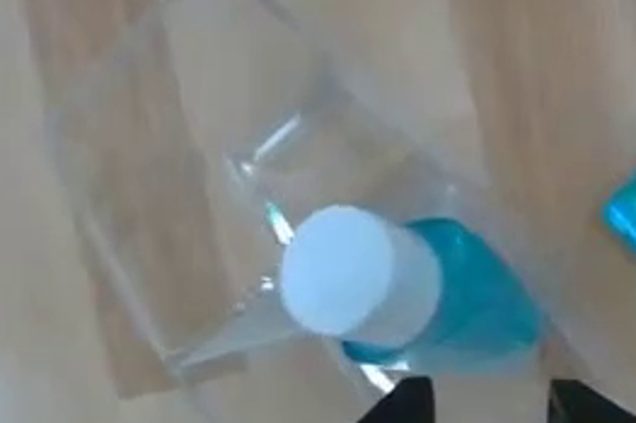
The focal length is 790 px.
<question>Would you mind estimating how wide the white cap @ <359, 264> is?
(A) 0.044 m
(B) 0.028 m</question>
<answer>B</answer>
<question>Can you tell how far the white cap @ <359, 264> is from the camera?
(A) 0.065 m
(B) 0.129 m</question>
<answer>B</answer>
